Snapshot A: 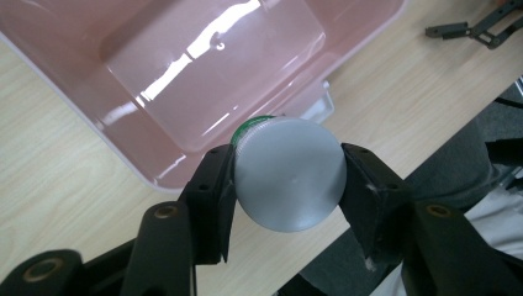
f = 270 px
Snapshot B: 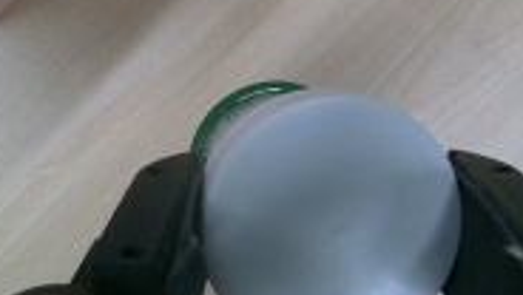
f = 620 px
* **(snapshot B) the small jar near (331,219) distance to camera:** 3.7 in
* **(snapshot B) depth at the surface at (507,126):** 9.6 in
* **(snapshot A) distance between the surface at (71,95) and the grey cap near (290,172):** 5.4 in
